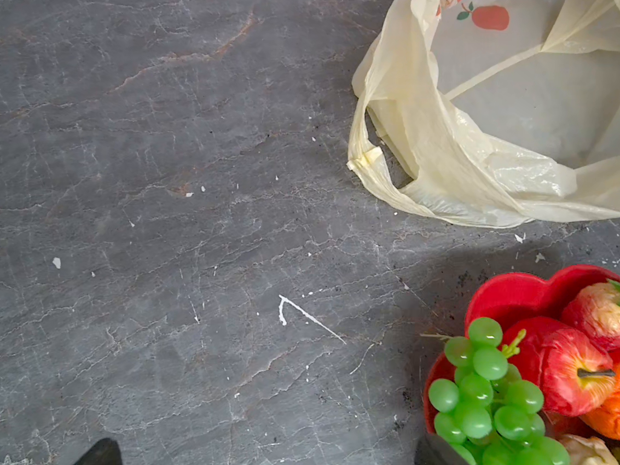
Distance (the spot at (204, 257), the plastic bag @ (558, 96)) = 43.5 centimetres
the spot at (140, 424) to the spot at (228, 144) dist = 25.1 centimetres
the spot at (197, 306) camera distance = 31.1 centimetres
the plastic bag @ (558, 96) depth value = 46.4 centimetres
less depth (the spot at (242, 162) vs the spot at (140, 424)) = the spot at (140, 424)
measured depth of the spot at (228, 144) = 37.1 centimetres
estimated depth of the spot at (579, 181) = 38.3 centimetres
